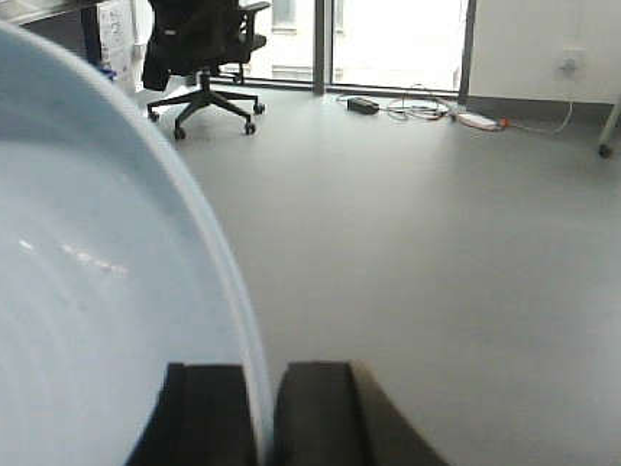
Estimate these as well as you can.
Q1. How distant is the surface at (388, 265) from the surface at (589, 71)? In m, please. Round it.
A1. 1.8

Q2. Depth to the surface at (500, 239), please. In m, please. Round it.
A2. 2.5

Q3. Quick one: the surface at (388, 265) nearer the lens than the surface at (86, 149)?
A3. no

